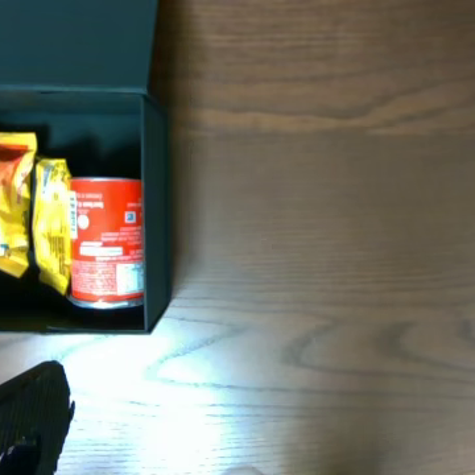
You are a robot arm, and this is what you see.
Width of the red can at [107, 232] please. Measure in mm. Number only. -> 52
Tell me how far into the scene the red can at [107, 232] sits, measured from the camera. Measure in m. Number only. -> 0.333
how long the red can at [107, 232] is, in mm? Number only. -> 101
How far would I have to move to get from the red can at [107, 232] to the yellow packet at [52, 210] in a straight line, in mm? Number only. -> 58
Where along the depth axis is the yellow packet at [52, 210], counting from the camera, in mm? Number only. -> 350
